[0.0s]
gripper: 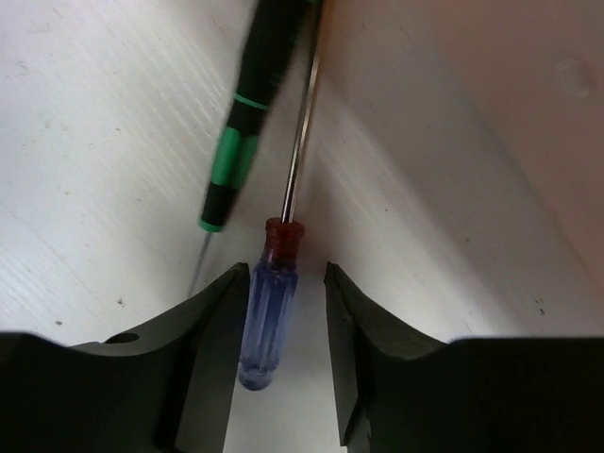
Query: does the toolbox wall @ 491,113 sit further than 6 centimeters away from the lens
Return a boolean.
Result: True
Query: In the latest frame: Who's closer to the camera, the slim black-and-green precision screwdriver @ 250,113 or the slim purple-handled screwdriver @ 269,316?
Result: slim black-and-green precision screwdriver
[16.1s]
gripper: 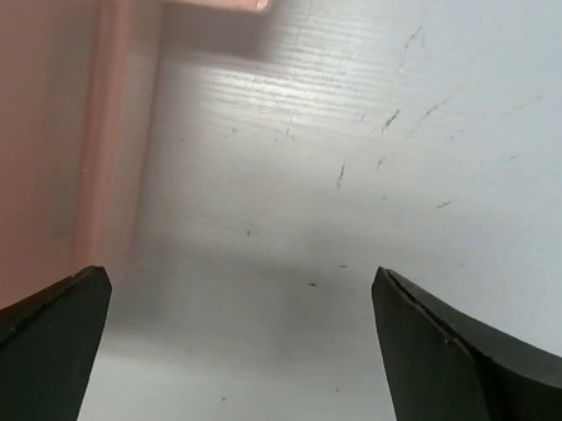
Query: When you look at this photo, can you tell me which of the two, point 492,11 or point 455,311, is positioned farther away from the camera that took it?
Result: point 492,11
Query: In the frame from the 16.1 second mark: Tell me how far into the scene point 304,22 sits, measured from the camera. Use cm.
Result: 27.9
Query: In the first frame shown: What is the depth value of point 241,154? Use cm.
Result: 12.7
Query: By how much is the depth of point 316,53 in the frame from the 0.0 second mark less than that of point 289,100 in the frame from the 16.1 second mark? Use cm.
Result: 16.6
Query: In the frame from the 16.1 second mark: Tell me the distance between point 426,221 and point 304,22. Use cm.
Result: 13.6
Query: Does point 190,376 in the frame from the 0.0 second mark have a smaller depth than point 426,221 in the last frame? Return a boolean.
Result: True
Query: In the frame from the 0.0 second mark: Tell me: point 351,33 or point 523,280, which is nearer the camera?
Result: point 351,33
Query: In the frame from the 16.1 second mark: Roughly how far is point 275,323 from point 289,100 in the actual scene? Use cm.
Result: 13.8
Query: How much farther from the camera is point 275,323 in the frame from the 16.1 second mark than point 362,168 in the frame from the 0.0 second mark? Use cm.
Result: 17.9
